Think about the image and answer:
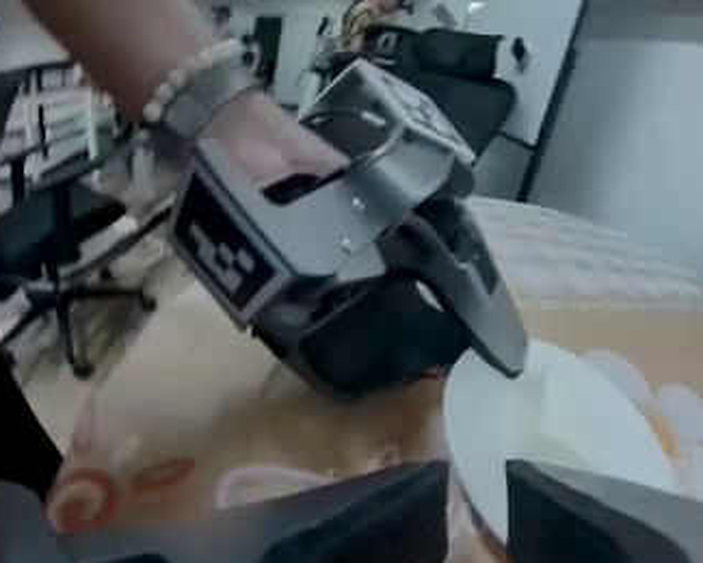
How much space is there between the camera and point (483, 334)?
0.155 meters

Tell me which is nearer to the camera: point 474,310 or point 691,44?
point 474,310

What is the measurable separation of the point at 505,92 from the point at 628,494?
3.269 feet

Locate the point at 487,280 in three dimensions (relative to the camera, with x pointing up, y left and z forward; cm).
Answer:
(0.1, -6.7, 15.2)

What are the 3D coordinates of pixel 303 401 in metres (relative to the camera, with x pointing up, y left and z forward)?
(-0.059, 0.026, 0.164)

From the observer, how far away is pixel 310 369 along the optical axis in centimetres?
15.5

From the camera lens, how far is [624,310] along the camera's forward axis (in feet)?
0.818

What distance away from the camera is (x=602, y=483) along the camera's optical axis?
62mm

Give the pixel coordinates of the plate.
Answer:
(572, 419)

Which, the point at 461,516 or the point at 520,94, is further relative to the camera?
the point at 520,94

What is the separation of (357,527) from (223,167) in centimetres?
11.1

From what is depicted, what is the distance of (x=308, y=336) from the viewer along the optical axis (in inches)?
6.25

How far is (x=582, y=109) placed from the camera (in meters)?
0.886

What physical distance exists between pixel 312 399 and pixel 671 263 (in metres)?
0.660

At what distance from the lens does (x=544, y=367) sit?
0.535 ft

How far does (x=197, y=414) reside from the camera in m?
0.153

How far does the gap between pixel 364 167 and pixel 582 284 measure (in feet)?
0.957

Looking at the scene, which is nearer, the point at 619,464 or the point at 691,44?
the point at 619,464
